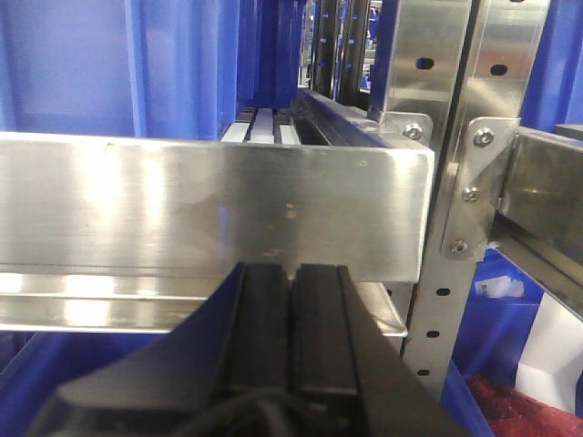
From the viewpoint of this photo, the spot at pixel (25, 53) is 23.0 centimetres away.
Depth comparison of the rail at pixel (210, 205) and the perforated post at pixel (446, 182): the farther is the perforated post.
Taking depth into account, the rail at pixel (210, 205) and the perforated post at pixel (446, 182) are 22.1 centimetres apart.
